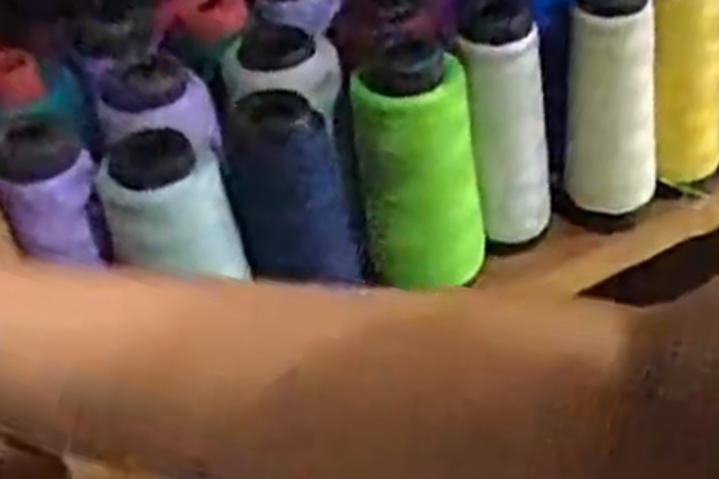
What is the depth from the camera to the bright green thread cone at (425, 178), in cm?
50.0
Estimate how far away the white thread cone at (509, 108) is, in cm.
52.0
